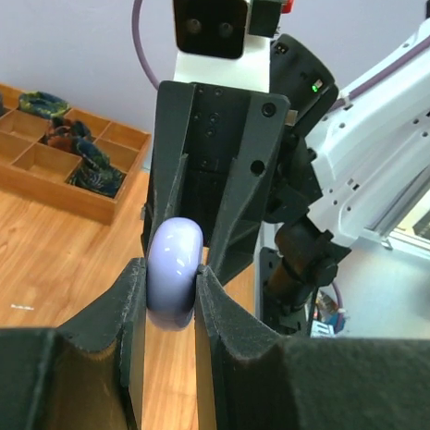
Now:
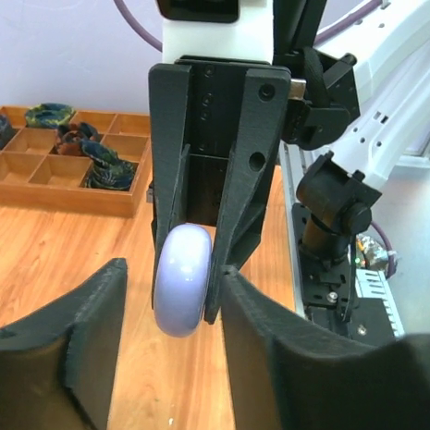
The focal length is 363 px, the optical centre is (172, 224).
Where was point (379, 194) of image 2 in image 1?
[348, 251]
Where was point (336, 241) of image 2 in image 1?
[299, 289]
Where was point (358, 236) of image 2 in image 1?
[319, 289]
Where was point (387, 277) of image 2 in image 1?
[336, 332]
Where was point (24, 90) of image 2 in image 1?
[22, 73]
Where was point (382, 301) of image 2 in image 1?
hidden
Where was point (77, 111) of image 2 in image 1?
[72, 108]
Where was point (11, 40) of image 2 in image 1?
[24, 21]
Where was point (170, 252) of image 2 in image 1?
moved
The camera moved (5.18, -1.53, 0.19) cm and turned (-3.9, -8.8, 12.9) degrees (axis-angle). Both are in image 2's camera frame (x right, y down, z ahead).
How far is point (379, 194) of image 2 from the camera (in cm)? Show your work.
Match in image 1: (348, 251)
Lens distortion: small
Corrected for the turn = (348, 251) rotated by (3.9, 8.8, -12.9) degrees = (422, 177)
Disparity in x = 422 − 379 = 43 px
Pixels from centre = 422 − 172 = 250 px
Depth = (focal length × move right − pixels from centre × move ahead) / disparity = (363 × 5.18 − 250 × 0.19) / 43 = (1880.34 − 47.5) / 43 = 1832.84 / 43 = 42.6 cm
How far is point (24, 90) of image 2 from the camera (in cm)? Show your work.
Match in image 1: (22, 73)
Lens distortion: small
Corrected for the turn = (22, 73) rotated by (3.9, 8.8, -12.9) degrees = (49, 83)
Disparity in x = 49 − 24 = 25 px
Pixels from centre = 49 − 172 = -123 px
Depth = (focal length × move right − pixels from centre × move ahead) / disparity = (363 × 5.18 − (-123) × 0.19) / 25 = (1880.34 − (-23.37)) / 25 = 1903.71 / 25 = 76.1 cm
